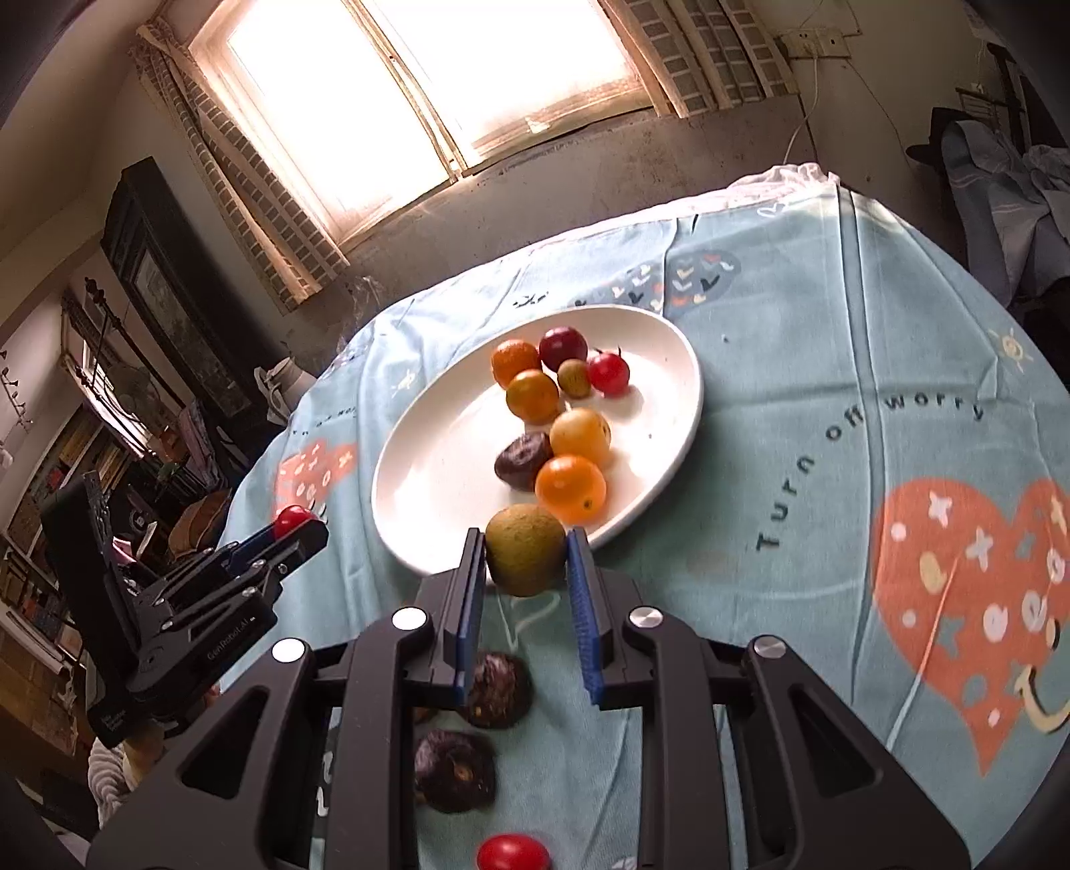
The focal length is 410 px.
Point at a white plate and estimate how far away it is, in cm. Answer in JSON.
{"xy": [436, 487], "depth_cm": 31.8}
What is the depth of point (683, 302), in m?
0.31
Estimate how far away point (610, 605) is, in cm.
8.5
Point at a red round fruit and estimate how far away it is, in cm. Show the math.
Location: (562, 342)
Opposite edges: (539, 356), (583, 338)
Span in the image = √((583 - 539)² + (356 - 338)²) = 48 px
True span ≈ 3.8 cm
Depth = focal length · true span / span in the image = 410 · 3.8 / 48 = 32.5 cm
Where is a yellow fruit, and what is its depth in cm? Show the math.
Location: (581, 430)
Opposite edges: (551, 427), (610, 441)
Span in the image = √((610 - 551)² + (441 - 427)²) = 61 px
True span ≈ 3.6 cm
Depth = focal length · true span / span in the image = 410 · 3.6 / 61 = 24.2 cm
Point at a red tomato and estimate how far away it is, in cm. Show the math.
Location: (607, 373)
Opposite edges: (608, 352), (608, 395)
Span in the image = 395 - 352 = 43 px
True span ≈ 3.1 cm
Depth = focal length · true span / span in the image = 410 · 3.1 / 43 = 29.6 cm
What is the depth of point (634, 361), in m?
0.30
